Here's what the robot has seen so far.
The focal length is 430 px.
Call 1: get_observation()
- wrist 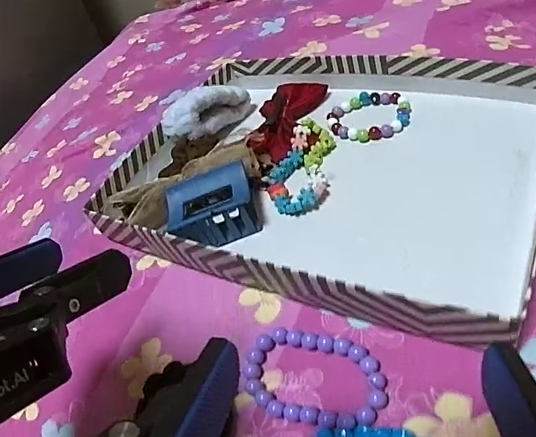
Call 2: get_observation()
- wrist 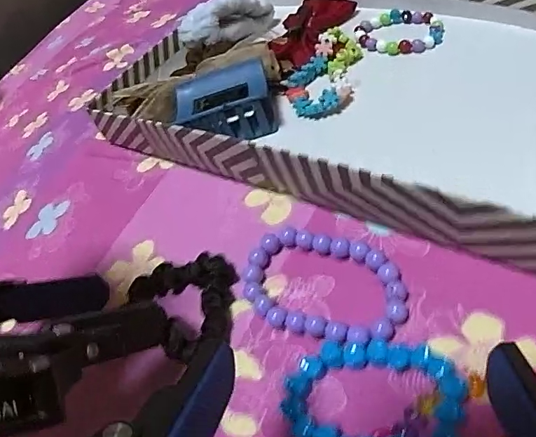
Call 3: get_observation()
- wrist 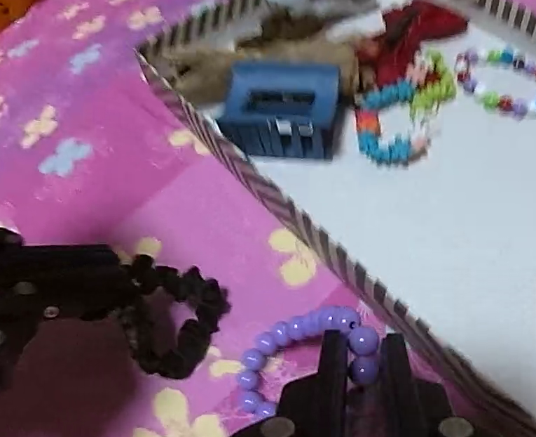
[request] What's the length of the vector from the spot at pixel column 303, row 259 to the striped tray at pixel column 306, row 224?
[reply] 3 centimetres
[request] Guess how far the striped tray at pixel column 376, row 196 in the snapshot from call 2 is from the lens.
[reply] 18 centimetres
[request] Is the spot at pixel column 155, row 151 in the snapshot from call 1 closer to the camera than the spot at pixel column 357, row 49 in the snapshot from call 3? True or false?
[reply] false
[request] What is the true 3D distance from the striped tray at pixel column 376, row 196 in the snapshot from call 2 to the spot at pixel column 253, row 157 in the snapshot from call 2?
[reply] 7 centimetres
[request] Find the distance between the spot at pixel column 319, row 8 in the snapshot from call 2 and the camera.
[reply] 34 centimetres
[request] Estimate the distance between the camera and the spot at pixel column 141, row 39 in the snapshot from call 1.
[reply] 78 centimetres
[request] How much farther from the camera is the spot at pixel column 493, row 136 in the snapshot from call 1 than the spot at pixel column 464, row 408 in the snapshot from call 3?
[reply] 13 centimetres
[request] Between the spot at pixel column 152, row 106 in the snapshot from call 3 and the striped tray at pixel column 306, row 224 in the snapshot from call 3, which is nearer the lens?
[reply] the striped tray at pixel column 306, row 224 in the snapshot from call 3
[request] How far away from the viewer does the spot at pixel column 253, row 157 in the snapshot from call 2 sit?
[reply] 21 centimetres
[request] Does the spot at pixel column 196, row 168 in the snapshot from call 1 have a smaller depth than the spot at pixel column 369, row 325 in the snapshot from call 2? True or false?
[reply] false
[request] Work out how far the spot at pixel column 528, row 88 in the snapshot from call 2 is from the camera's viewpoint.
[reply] 22 centimetres
